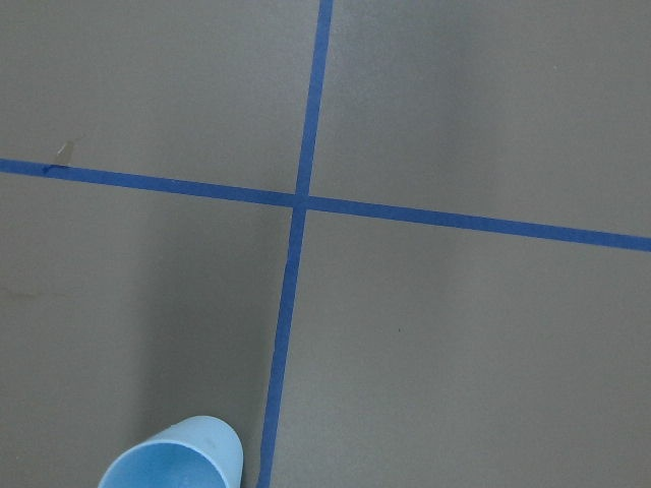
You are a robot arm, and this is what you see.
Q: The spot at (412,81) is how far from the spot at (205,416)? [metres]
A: 0.297 metres.
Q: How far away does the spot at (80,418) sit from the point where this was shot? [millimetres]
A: 341 millimetres.
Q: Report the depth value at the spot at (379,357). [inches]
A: 13.7 inches.
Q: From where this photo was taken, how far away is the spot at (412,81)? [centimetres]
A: 36.6 centimetres.
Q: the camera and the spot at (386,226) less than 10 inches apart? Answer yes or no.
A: No.
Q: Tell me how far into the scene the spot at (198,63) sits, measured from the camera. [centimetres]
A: 36.6 centimetres.
